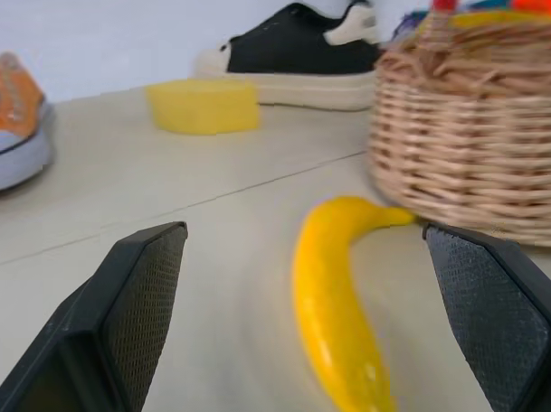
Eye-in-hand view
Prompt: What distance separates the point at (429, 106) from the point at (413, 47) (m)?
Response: Just about 0.053 metres.

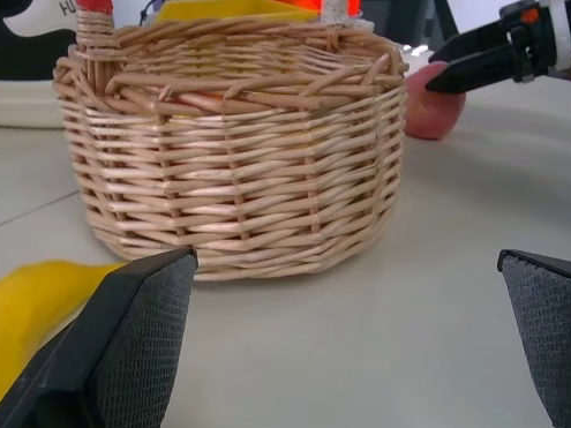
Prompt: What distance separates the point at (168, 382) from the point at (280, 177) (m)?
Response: Just about 0.135 metres.

